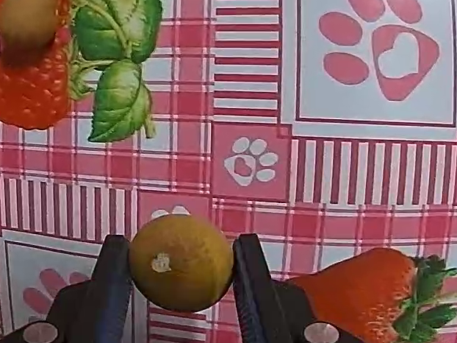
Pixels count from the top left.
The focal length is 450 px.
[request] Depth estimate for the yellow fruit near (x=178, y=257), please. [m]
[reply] Its depth is about 0.104 m.
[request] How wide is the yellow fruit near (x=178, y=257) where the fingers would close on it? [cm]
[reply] Close to 2.5 cm.
